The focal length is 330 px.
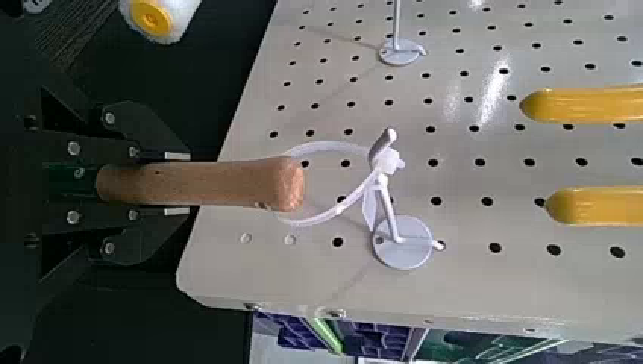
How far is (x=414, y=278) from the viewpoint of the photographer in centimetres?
17.6

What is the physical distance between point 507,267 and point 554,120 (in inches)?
3.53

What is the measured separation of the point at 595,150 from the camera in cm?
20.1

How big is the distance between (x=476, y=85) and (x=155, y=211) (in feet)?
0.768

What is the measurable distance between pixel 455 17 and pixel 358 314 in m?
0.274

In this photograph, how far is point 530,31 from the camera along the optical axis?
0.271 meters

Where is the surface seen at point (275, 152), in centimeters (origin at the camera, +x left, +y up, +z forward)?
(3.5, 2.4, 24.3)

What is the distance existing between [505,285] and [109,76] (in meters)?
0.438

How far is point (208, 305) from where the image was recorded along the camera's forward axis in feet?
0.681

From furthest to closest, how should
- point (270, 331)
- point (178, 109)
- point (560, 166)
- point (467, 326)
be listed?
point (270, 331) → point (178, 109) → point (560, 166) → point (467, 326)

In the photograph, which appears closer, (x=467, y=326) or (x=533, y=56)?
(x=467, y=326)

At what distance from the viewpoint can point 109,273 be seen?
0.209 m

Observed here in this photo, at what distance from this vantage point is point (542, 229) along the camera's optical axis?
179 mm

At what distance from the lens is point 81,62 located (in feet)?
1.331

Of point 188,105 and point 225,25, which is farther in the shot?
point 225,25

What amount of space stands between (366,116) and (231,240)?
13.2 cm

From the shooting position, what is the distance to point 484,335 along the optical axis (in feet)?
1.001

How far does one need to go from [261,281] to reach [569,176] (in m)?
0.192

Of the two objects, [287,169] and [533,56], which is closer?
[287,169]

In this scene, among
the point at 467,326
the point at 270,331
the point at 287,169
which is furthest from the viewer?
the point at 270,331

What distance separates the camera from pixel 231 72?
34.3 cm

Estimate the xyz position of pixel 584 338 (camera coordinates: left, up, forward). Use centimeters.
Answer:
(-13.3, -7.9, 16.5)

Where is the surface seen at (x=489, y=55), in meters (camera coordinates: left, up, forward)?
(-0.134, 0.104, 0.263)
